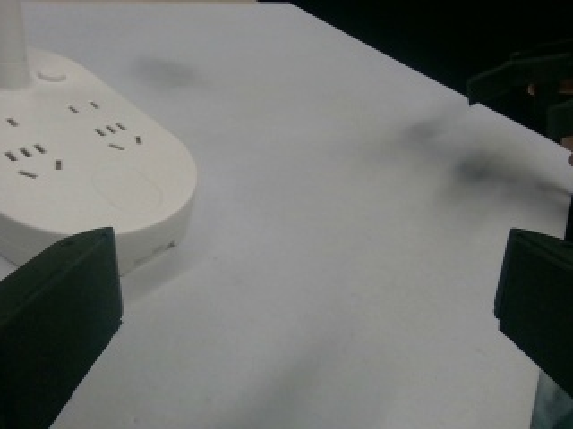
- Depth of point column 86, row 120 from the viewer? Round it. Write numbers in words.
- eight inches
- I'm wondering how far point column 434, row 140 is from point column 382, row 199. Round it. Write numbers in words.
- six inches
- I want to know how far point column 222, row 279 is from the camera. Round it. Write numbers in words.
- eight inches
